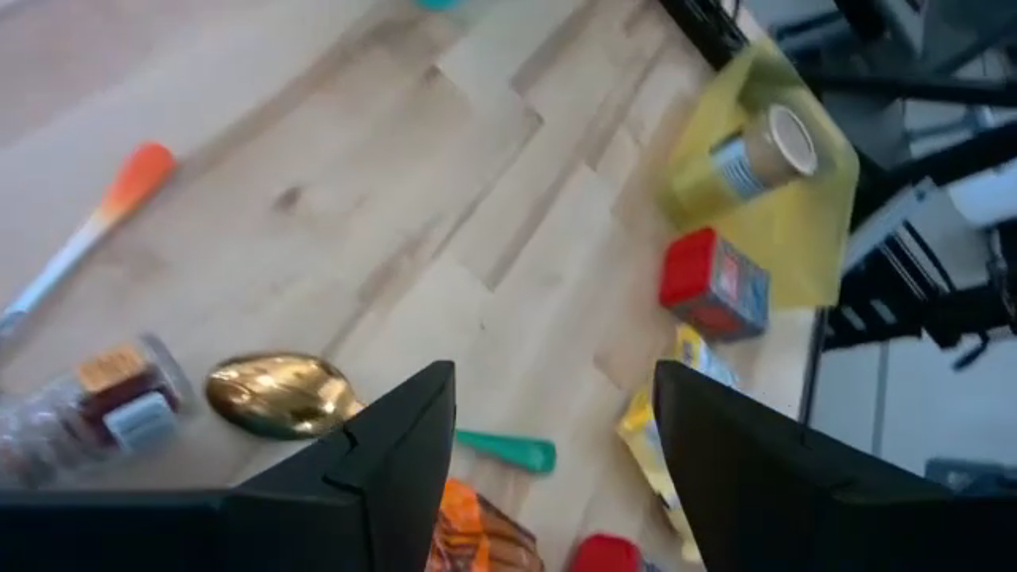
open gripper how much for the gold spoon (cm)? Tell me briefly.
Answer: Around 4.1 centimeters, I'd say.
